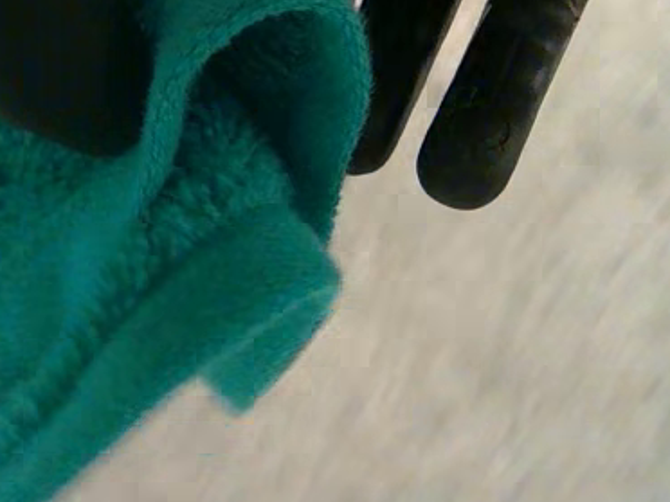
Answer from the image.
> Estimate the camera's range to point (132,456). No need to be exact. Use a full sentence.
Point (132,456) appears at a camera distance of 22 inches.
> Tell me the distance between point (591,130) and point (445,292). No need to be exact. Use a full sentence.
Taking depth into account, point (591,130) and point (445,292) are 7 inches apart.
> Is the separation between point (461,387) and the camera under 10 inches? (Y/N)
N.
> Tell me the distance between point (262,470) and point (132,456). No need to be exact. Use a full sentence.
Measured in 3D, the distance from point (262,470) to point (132,456) is 4 inches.
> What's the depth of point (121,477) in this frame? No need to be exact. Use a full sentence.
Along the camera's viewing axis, point (121,477) is 22 inches out.
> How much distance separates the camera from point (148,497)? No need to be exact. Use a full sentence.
Along the camera's viewing axis, point (148,497) is 22 inches out.
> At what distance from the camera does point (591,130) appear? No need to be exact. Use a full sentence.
Point (591,130) has a depth from the camera of 23 inches.
